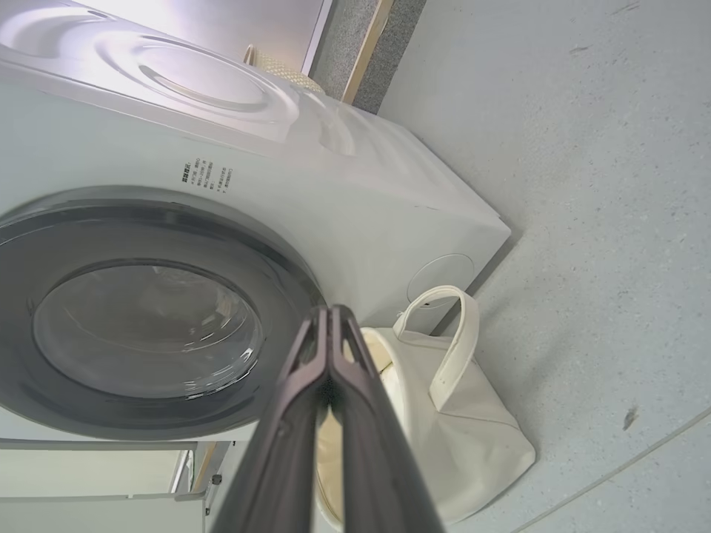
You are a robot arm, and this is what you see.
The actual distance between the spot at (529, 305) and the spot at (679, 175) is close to 23.1 cm.
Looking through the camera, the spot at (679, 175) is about 40.2 cm away.
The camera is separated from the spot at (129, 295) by 47.1 cm.
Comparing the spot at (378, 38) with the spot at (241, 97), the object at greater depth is the spot at (378, 38).
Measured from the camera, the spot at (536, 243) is 54.4 cm away.
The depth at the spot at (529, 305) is 53.8 cm.
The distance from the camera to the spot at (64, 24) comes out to 41.1 cm.
